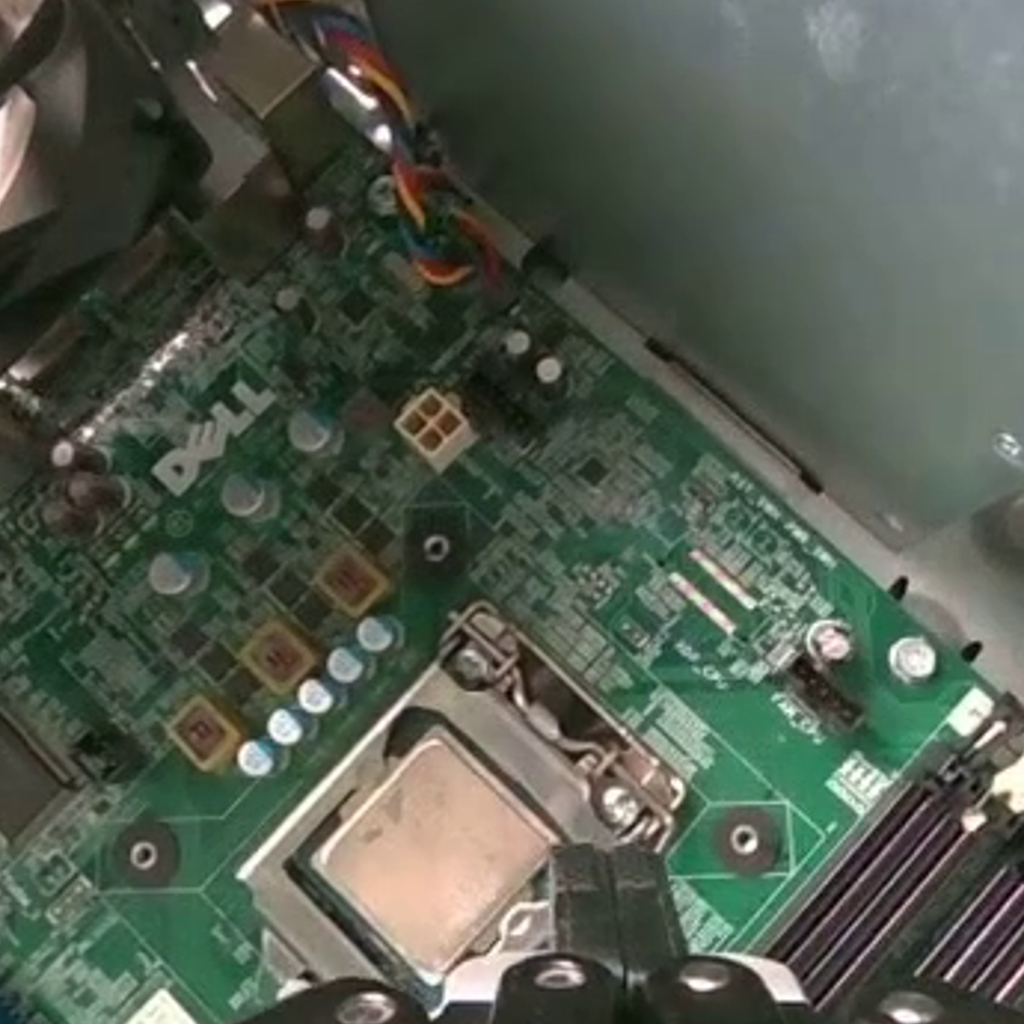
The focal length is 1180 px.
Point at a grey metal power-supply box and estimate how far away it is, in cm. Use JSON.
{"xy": [906, 120], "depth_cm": 11.0}
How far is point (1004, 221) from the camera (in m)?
0.110
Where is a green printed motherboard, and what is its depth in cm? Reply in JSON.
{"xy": [342, 595], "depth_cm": 21.0}
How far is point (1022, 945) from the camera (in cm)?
19.4
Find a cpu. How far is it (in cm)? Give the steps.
Position in the image: (431, 847)
Endpoints: (369, 923), (500, 785)
Apparent span = sqrt((500 - 369)^2 + (923 - 785)^2) = 190 px
Physical span: about 3.2 cm
Distance = focal length * physical span / apparent span = 1180 * 3.2 / 190 = 19.9 cm
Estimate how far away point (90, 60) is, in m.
0.151
